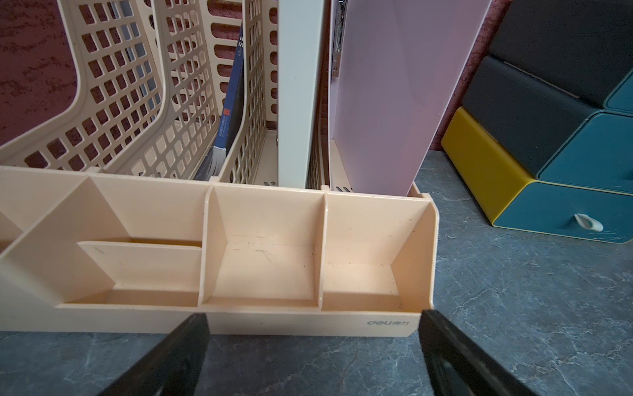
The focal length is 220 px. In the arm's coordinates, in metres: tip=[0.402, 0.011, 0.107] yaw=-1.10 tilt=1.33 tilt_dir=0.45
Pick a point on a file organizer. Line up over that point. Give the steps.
File organizer: at (570, 141)
Going straight down, the gripper lands at: (297, 382)
Offset right in the image ≈ 0.247 m
Offset up in the image ≈ 0.157 m
Image right, in the arm's axes = (cos(yaw), sin(yaw)) = (cos(-1.10), sin(-1.10)) = (0.454, -0.891)
Image up, in the arm's axes = (-sin(yaw), cos(yaw)) = (0.891, 0.454)
Move = offset right × image right + offset up × image up = 0.247 × (0.454, -0.891) + 0.157 × (0.891, 0.454) = (0.252, -0.149) m
Target = tip + move = (0.402, 0.011) + (0.252, -0.149) = (0.654, -0.138) m
Length of the move = √(0.252² + (-0.149)²) = 0.293 m
Lined up already (within 0.02 m)? 0.293 ≥ 0.02, so no
